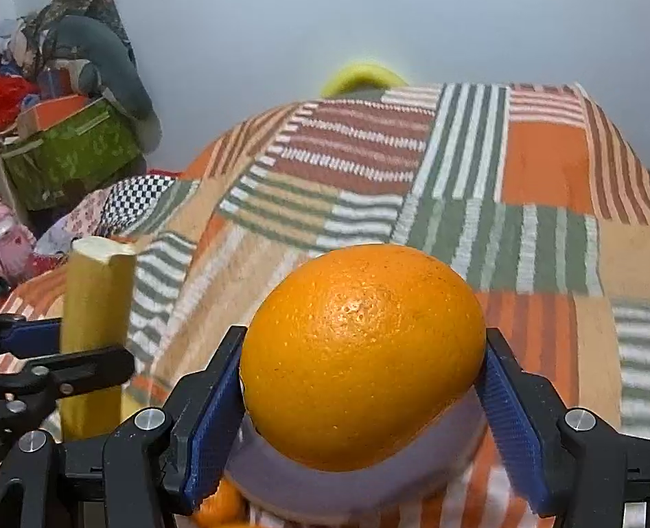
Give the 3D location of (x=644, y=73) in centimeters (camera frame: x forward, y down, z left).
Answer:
(93.6, -57.8, -98.2)

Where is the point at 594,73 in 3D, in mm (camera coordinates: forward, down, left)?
(1005, -573, -815)

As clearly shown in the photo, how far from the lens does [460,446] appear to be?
226 millimetres

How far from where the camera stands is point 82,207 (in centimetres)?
102.0

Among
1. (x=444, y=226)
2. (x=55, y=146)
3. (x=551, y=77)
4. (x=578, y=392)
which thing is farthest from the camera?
(x=55, y=146)

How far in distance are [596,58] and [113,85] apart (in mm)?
1670

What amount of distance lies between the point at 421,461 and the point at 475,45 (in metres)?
1.209

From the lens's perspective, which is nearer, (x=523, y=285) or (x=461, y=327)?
(x=461, y=327)

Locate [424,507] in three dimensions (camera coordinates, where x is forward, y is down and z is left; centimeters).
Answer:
(21.2, 14.2, -5.4)

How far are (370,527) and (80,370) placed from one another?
17.9cm

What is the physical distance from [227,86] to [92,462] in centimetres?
151.8

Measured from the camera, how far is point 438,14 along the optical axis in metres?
1.058

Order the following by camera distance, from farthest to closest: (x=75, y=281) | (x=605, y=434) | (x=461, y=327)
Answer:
(x=75, y=281), (x=461, y=327), (x=605, y=434)

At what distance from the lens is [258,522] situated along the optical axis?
228 mm

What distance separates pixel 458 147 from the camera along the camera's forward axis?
51.6cm

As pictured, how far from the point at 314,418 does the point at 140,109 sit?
167.0cm

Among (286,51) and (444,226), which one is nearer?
(444,226)

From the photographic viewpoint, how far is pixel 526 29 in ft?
3.278

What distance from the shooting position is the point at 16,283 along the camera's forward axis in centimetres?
85.8

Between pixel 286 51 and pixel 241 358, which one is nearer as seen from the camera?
pixel 241 358

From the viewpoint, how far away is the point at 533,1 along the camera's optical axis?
940 mm

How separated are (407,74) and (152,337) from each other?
1.130 metres

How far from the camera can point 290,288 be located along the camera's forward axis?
0.336 feet
